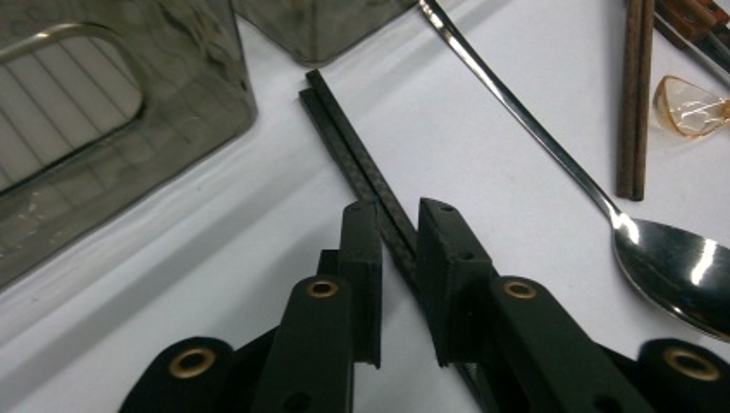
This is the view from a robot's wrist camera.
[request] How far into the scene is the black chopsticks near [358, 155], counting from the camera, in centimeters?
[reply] 14.4cm.
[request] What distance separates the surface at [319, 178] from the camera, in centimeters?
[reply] 14.0cm.
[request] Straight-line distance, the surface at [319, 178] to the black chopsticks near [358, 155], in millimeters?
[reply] 18mm.
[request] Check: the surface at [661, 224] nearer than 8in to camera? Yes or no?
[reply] Yes.
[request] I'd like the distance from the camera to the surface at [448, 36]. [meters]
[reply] 0.177m.
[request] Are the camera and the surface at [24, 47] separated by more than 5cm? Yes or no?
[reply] Yes.
